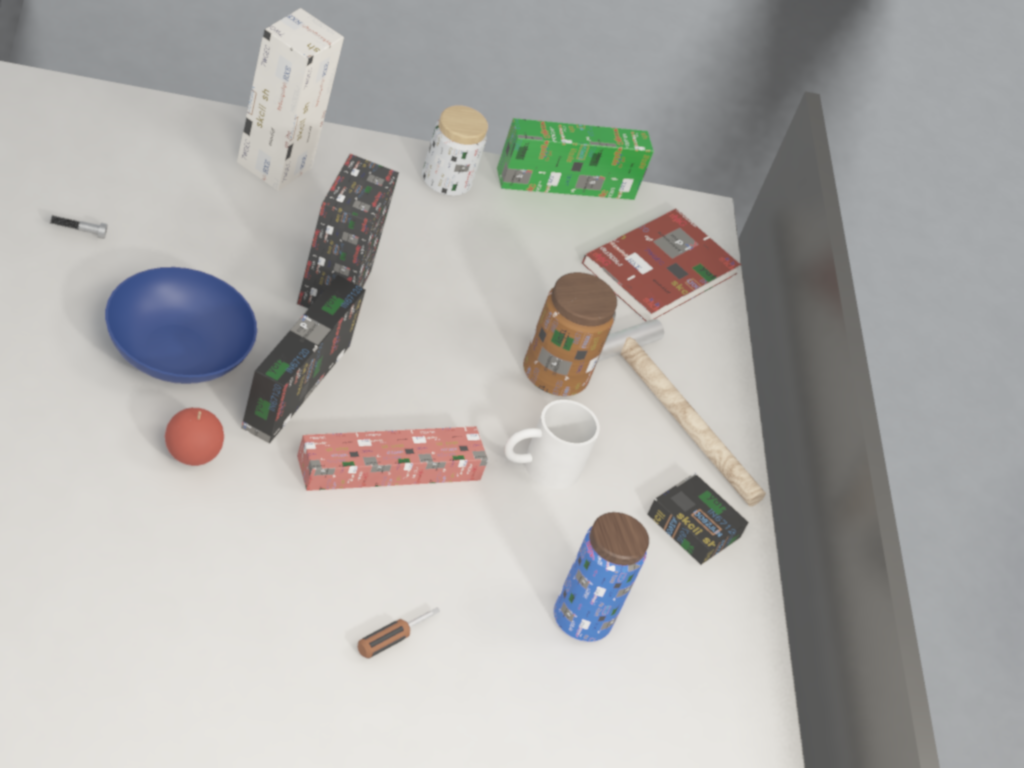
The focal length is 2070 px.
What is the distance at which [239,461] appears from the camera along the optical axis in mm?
2240

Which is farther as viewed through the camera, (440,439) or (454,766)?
(440,439)

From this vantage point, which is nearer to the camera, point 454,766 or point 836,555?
point 454,766

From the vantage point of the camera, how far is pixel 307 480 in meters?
2.228

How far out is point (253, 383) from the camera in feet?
7.275

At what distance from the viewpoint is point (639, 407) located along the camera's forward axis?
2.449 metres

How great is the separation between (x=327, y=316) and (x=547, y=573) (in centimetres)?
37.2

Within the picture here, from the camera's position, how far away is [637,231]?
103.80 inches

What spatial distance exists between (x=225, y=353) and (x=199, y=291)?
8.5cm

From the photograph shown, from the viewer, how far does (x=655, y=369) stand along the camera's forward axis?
246.2 cm

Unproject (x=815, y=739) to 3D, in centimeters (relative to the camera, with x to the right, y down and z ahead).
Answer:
(32.7, 38.4, 223.4)

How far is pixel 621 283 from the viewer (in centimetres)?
256.2

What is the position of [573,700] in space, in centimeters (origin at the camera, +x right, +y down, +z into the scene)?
(6.3, 32.7, 213.6)

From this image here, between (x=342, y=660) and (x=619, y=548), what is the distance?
11.92 inches

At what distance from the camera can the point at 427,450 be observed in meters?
2.268

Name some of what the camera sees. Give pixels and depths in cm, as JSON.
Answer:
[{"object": "hammer", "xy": [679, 405], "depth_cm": 243.4}]

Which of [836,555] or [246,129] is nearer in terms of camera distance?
[836,555]

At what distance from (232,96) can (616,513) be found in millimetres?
2189
